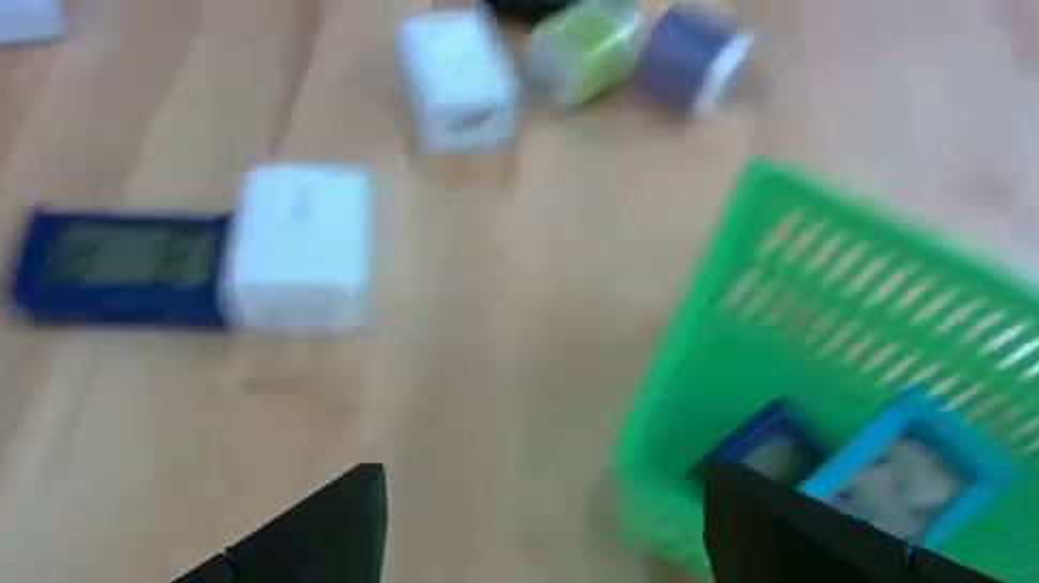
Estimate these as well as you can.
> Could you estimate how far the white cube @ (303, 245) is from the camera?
20.3cm.
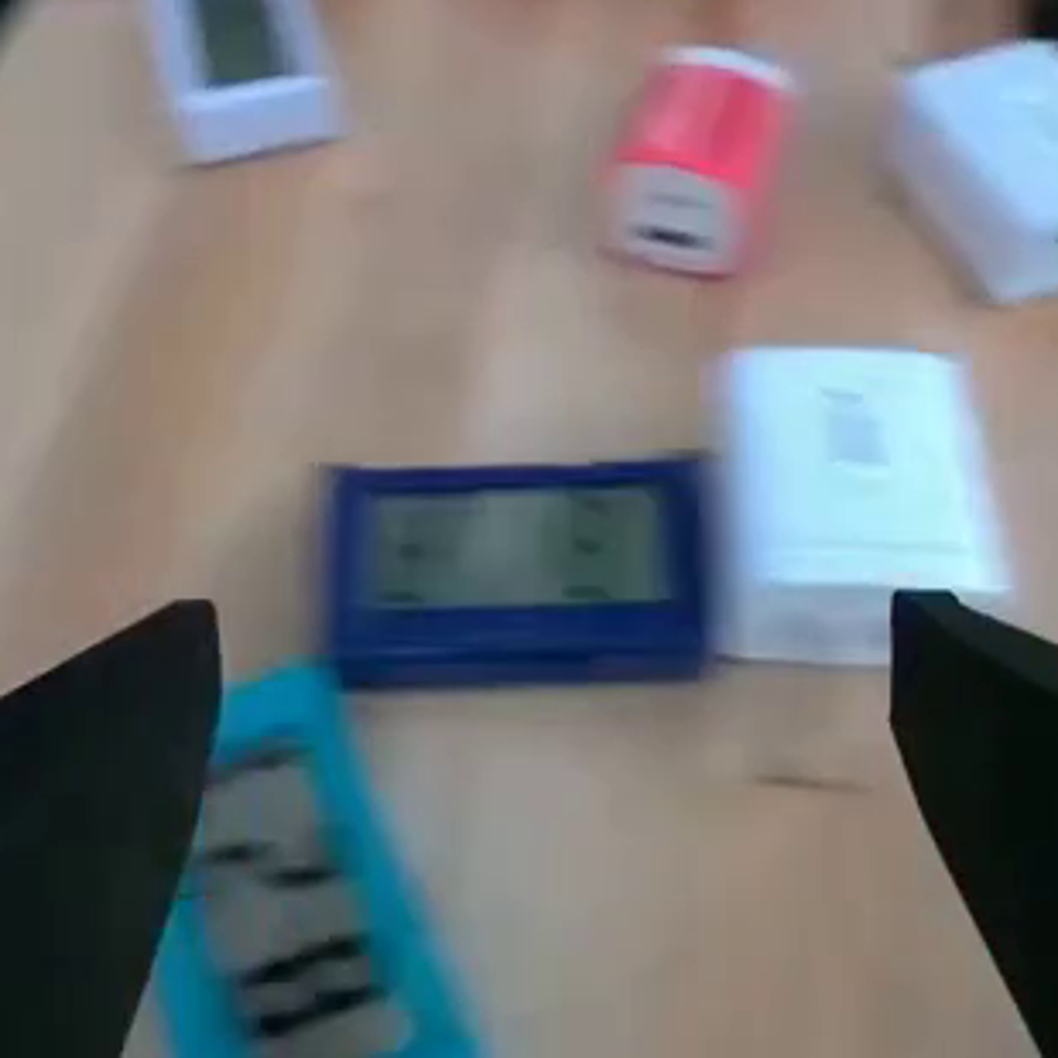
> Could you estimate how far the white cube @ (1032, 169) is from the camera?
20.8cm.
